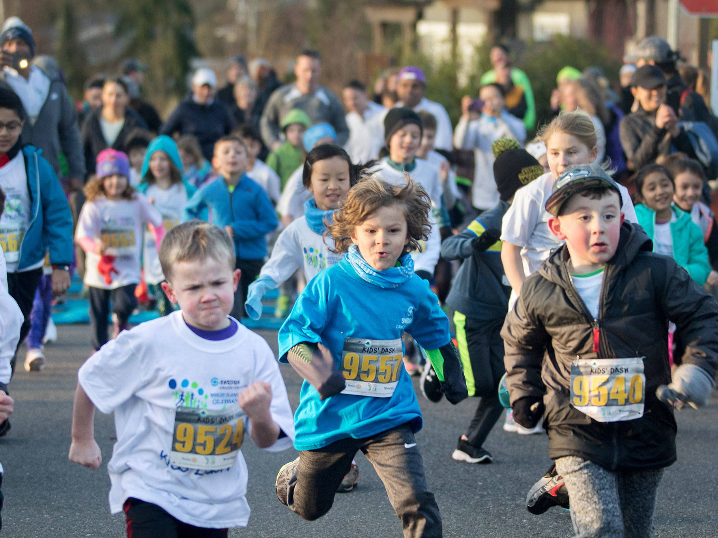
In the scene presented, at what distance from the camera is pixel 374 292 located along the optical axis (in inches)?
286

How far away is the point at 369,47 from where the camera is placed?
6988 cm

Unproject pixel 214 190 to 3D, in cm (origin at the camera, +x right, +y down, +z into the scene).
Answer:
(-119, -64, 1462)

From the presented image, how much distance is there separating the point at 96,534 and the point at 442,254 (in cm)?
283

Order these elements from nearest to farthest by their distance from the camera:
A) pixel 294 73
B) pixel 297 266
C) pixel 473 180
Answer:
pixel 297 266 < pixel 473 180 < pixel 294 73

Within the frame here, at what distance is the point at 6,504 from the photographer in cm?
917

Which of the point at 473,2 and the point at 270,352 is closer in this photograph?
the point at 270,352

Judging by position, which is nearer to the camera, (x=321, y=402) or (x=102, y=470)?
(x=321, y=402)

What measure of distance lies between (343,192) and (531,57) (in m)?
22.6

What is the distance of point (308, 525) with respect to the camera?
875cm

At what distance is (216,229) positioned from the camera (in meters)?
6.16

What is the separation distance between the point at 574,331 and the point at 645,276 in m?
0.33

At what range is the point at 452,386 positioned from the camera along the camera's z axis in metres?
7.35

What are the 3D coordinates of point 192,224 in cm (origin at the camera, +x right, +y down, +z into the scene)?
(-57, -15, 614)

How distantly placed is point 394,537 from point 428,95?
23426mm

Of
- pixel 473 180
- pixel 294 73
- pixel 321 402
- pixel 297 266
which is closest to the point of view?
pixel 321 402

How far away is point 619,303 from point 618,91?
24476mm

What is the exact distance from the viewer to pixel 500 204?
34.1 feet

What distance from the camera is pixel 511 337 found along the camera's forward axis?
6931 millimetres

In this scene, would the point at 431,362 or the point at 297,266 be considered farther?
the point at 297,266

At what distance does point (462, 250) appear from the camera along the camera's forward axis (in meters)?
9.95

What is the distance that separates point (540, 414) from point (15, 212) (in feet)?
18.1

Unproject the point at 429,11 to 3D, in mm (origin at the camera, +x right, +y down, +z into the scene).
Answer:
(2300, -8474, 58693)
